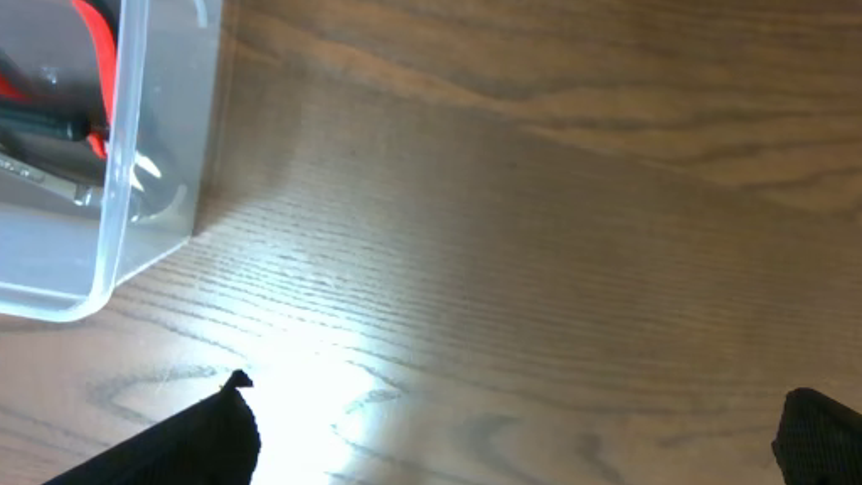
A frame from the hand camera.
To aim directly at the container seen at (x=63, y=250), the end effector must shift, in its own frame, down.
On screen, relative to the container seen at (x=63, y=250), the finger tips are lower.
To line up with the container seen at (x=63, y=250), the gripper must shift left.
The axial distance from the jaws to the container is 21.2 cm.
